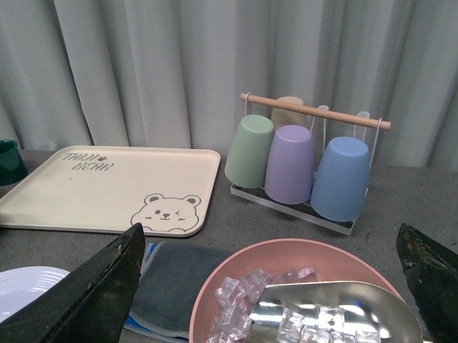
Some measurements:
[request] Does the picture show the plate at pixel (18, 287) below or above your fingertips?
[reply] below
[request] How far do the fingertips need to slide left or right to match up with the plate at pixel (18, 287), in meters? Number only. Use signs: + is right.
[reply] -0.292
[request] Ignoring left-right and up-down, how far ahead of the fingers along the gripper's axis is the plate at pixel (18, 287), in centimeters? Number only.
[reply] 17.9
